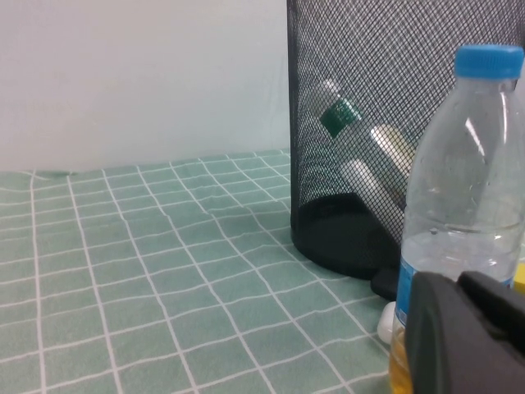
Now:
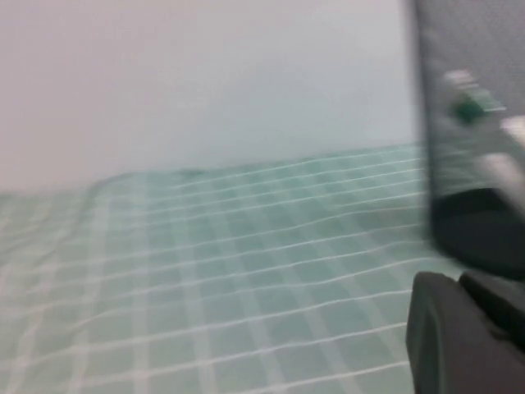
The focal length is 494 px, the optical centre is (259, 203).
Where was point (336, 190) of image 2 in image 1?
[212, 194]
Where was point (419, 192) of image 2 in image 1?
[289, 196]
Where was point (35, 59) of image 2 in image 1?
out of view
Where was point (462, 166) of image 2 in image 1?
[324, 172]
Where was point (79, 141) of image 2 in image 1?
out of view
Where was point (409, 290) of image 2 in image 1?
[274, 295]
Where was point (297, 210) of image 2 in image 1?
[170, 214]
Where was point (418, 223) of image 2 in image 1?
[286, 227]
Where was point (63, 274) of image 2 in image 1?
out of view
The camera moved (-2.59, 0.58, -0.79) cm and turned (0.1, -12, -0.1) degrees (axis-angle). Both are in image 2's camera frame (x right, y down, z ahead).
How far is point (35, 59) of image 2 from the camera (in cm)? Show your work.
Match in image 1: out of view, so can't triangulate
Depth by eye ≈ 63.3 cm
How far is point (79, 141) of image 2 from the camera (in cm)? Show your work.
Match in image 1: out of view, so can't triangulate
Depth by eye ≈ 68.7 cm
